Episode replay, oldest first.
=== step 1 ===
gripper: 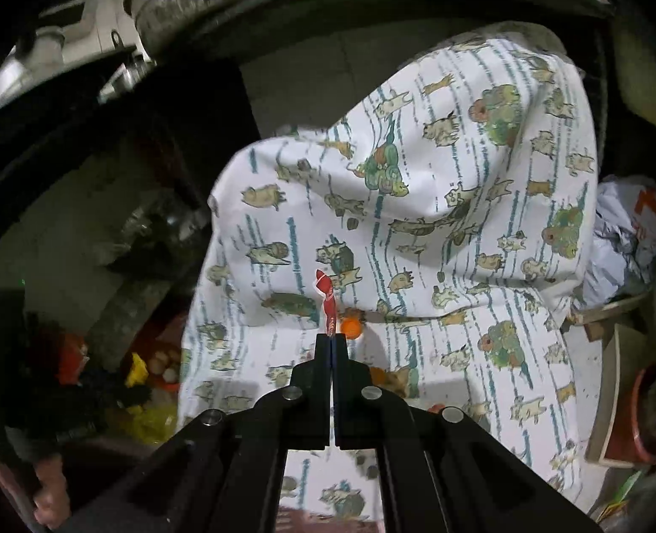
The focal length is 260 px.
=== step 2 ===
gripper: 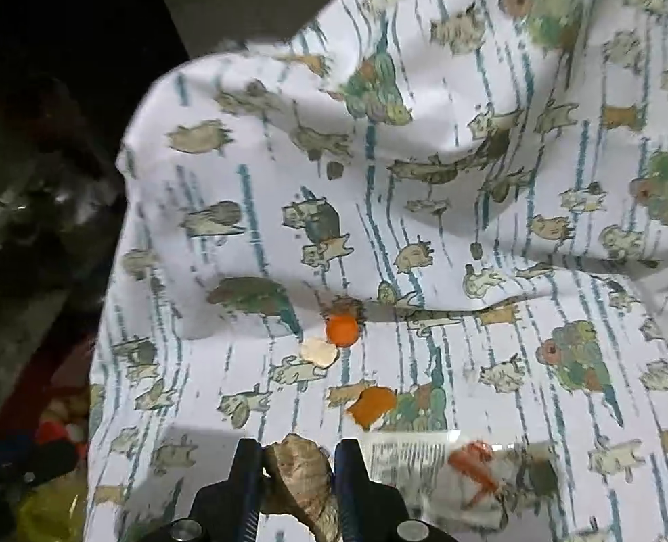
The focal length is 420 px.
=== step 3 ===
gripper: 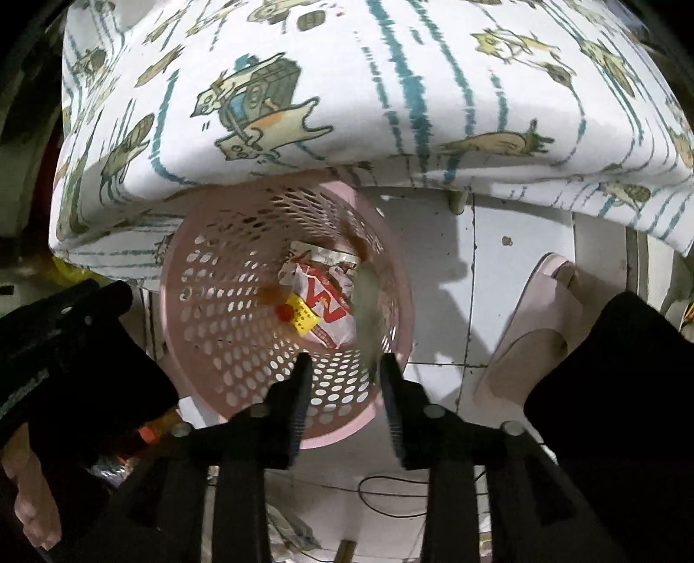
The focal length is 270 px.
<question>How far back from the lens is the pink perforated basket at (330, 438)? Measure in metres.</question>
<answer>From the lens, the pink perforated basket at (330, 438) is about 0.194 metres away.</answer>
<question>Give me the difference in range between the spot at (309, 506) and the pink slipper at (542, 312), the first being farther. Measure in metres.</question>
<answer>Taking the pink slipper at (542, 312) as the reference, the spot at (309, 506) is farther away by 0.155 metres.</answer>
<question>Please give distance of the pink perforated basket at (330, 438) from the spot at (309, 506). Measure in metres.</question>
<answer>As the crow flies, the pink perforated basket at (330, 438) to the spot at (309, 506) is 0.458 metres.</answer>
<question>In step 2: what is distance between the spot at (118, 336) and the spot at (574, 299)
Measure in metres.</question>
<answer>The distance of the spot at (118, 336) from the spot at (574, 299) is about 0.465 metres.</answer>
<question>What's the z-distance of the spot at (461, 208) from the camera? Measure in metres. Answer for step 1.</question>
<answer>The scene depth at the spot at (461, 208) is 0.244 metres.</answer>
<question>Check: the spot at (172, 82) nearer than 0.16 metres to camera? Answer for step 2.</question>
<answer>no</answer>
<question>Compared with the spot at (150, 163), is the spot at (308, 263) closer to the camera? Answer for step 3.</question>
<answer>no</answer>
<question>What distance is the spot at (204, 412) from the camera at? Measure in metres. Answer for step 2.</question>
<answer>The estimated depth of the spot at (204, 412) from the camera is 0.361 metres.</answer>
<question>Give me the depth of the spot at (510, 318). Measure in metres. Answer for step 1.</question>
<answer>Relative to the camera, the spot at (510, 318) sits at a depth of 0.302 metres.</answer>
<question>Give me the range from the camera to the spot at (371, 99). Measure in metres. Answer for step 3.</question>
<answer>The range from the camera to the spot at (371, 99) is 0.065 metres.</answer>
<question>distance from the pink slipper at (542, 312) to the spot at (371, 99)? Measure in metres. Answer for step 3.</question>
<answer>The 3D distance between the pink slipper at (542, 312) and the spot at (371, 99) comes to 0.369 metres.</answer>
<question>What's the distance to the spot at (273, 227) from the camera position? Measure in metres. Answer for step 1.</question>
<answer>The spot at (273, 227) appears at a camera distance of 0.263 metres.</answer>
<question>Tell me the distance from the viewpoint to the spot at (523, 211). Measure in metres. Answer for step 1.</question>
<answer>The camera's distance to the spot at (523, 211) comes out to 0.260 metres.</answer>
